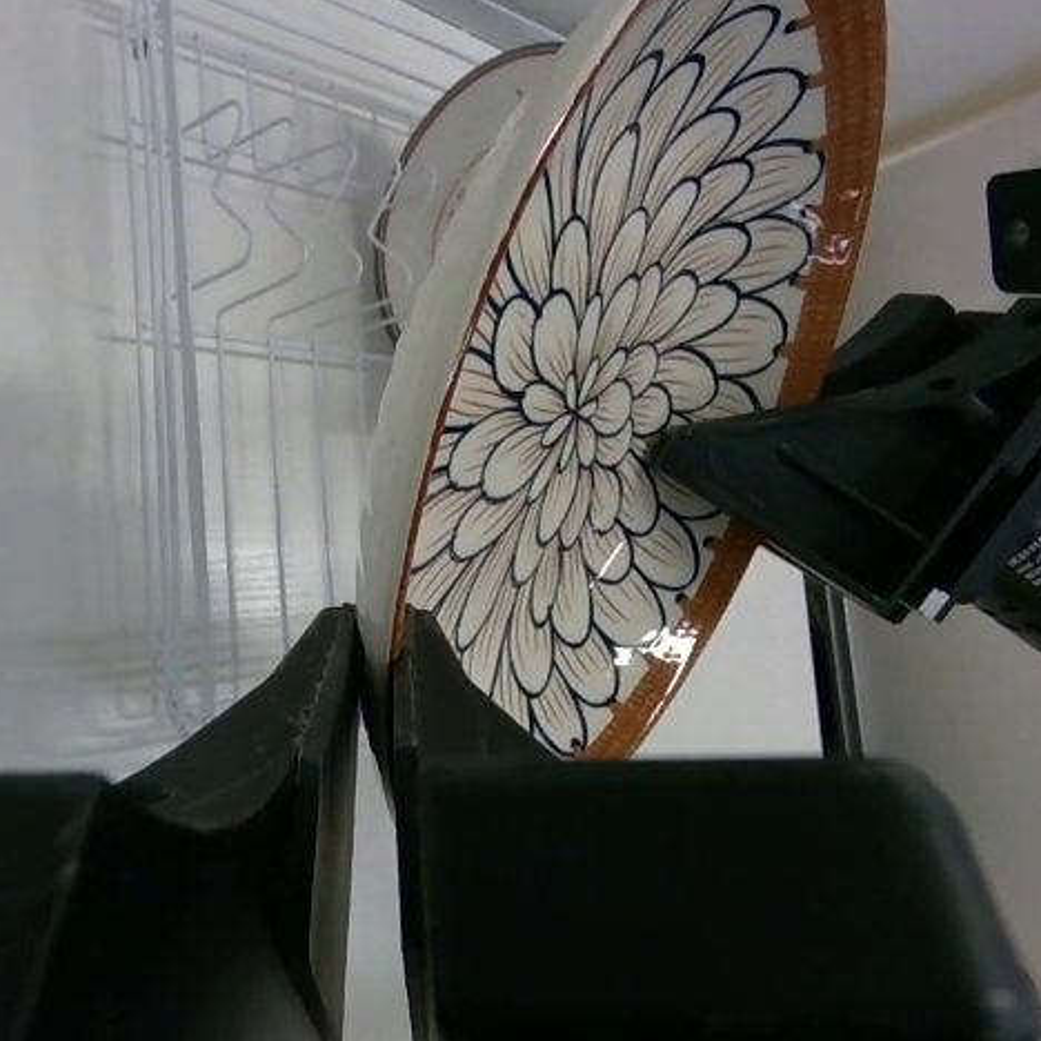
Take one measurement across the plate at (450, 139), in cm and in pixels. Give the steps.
True span ≈ 15.7 cm
Edge pixels: (376, 286), (508, 52)
Span in pixels = √((508 - 376)² + (286 - 52)²) = 269 px
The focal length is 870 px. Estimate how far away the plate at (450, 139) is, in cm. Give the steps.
Depth = focal length × true span / span in pixels = 870 × 15.7 / 269 = 50.8 cm
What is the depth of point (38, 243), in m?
0.43
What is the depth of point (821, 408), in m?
0.25
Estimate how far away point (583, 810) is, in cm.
3.2
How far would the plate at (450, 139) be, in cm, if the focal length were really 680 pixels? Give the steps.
Depth = focal length × true span / span in pixels = 680 × 15.7 / 269 = 39.7 cm
